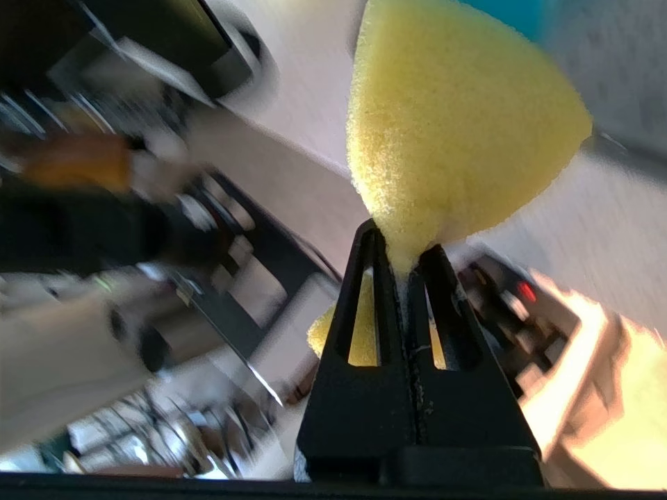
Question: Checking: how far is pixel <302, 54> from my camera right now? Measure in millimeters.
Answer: About 442 mm.

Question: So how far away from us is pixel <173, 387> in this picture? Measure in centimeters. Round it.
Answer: About 226 cm.

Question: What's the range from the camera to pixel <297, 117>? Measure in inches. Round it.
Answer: About 18 in.

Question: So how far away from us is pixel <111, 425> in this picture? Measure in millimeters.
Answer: About 2344 mm.

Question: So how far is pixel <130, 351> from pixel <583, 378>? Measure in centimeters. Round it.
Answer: About 172 cm.

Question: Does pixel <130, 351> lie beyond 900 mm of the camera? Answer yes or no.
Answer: Yes.

